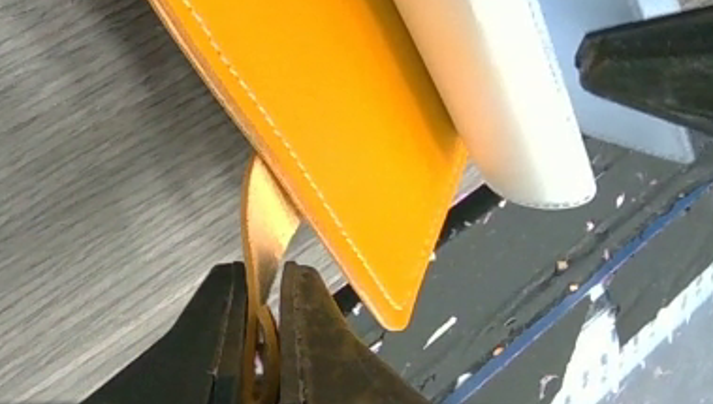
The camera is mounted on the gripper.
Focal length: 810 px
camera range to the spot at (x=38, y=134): 146 mm.
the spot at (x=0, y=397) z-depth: 160 mm.
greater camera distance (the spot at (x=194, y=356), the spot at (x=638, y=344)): The spot at (x=638, y=344).
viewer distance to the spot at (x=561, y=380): 310 mm.
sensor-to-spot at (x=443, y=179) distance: 187 mm.
